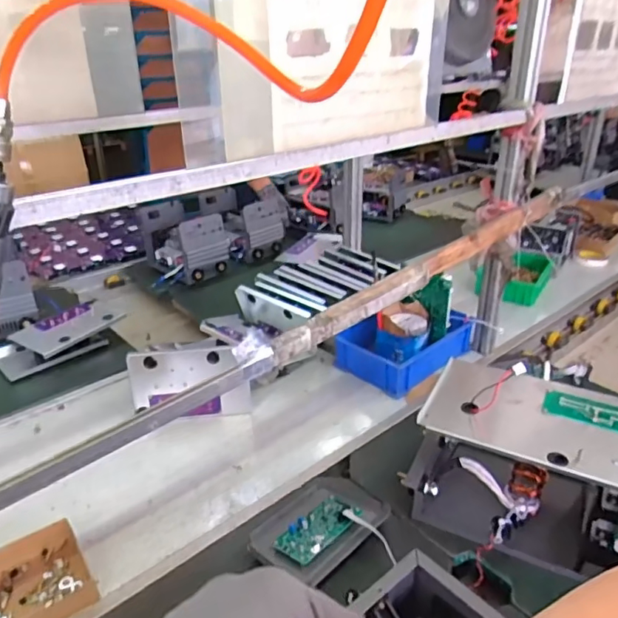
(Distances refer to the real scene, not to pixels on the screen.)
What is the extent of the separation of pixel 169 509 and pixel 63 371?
0.562 m

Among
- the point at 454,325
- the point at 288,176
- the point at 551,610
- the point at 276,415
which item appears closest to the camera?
the point at 551,610

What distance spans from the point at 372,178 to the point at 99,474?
1.707 meters

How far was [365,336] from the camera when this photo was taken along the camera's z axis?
121.2cm

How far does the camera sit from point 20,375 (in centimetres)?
122.1

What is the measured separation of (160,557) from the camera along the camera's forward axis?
0.795 meters

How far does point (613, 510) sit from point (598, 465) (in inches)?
2.70

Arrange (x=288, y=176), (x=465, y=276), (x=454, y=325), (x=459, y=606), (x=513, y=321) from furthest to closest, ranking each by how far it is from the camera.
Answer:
(x=288, y=176) → (x=513, y=321) → (x=465, y=276) → (x=454, y=325) → (x=459, y=606)

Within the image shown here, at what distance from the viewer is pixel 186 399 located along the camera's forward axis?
688 mm

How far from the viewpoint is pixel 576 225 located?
6.390 feet

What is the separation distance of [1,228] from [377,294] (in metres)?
0.584

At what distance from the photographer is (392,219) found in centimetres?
230.6

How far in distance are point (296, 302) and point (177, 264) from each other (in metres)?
0.597

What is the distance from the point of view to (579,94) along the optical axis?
1156mm

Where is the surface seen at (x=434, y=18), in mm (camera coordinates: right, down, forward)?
(181, -420, 785)

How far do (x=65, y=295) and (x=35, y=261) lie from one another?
23.6 centimetres

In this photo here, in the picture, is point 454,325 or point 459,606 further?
point 454,325

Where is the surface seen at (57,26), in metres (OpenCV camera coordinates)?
(-0.432, -0.484, 0.930)

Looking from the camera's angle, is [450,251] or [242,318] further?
[242,318]

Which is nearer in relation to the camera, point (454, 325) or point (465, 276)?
point (454, 325)

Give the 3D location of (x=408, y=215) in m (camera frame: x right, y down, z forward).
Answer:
(0.427, -0.401, 2.326)

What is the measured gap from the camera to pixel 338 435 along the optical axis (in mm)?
1046

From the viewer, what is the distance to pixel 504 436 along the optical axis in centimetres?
80.8
